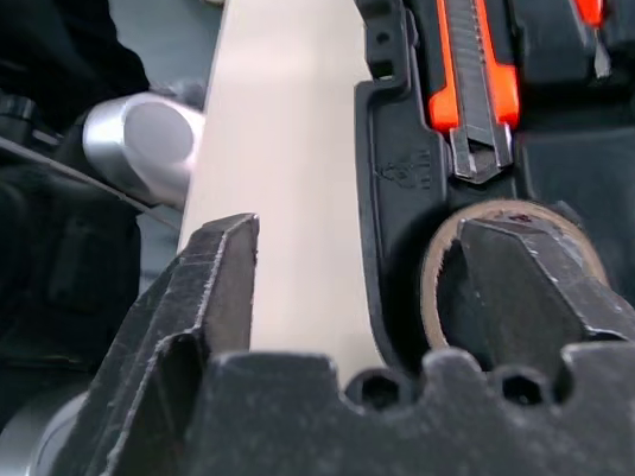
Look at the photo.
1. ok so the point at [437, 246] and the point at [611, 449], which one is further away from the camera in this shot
The point at [437, 246]
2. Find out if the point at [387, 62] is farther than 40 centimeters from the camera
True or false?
False
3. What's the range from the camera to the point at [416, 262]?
About 13.7 centimeters
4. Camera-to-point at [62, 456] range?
About 6.2 centimeters
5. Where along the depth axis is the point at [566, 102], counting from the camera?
About 15.0 centimeters
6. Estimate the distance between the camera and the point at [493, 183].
About 14.2 centimeters
